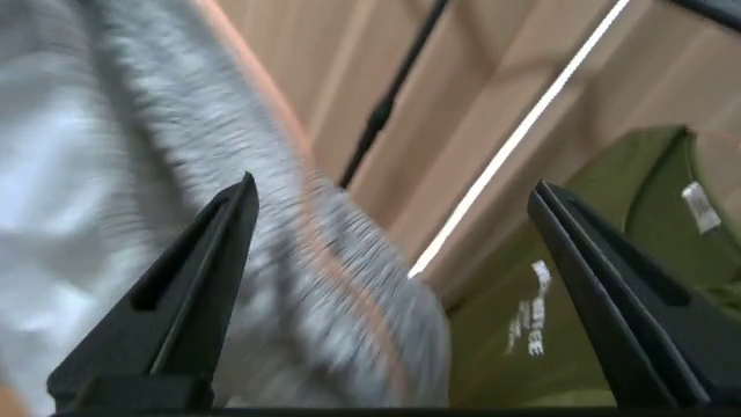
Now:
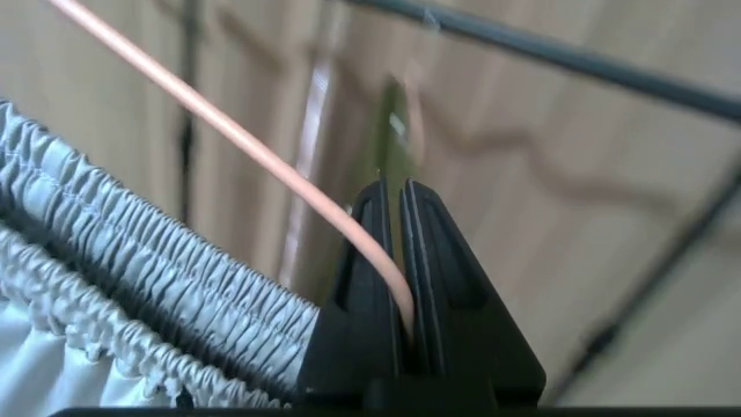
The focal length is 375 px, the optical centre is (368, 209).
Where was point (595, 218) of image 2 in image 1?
out of view
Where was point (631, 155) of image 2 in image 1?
out of view
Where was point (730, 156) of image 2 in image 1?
out of view
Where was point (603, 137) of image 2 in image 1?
out of view
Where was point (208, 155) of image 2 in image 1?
[375, 142]
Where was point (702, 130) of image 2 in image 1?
out of view
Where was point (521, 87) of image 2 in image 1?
out of view
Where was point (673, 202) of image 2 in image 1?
out of view
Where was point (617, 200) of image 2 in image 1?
out of view
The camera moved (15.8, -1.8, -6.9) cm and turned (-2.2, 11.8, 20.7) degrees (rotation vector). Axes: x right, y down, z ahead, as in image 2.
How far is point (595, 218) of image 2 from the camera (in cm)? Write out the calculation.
Match in image 1: out of view, so can't triangulate
Estimated depth ≈ 64.7 cm
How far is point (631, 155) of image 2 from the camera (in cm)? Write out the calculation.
Match in image 1: out of view, so can't triangulate
Estimated depth ≈ 57.9 cm
